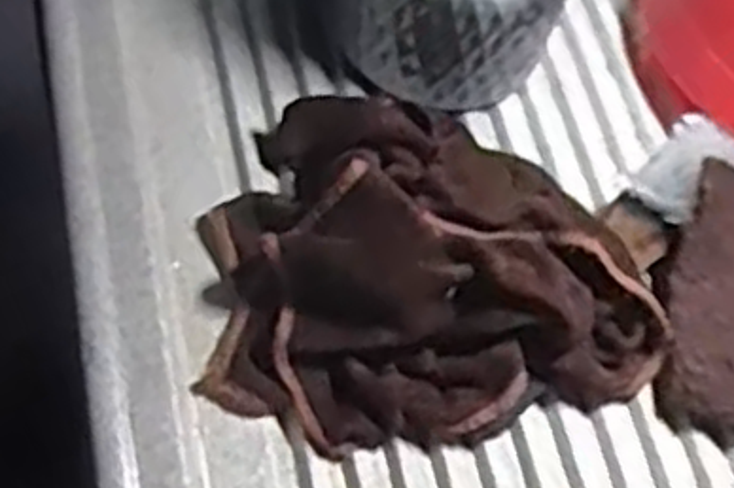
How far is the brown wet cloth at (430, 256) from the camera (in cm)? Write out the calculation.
Edge pixels: (212, 349), (670, 349)
Actual size ≈ 19.0 cm
Apparent size = 670 - 212 = 458 px
Focal length ≈ 1190 px
Depth = focal length × actual size / apparent size = 1190 × 19.0 / 458 = 49.4 cm
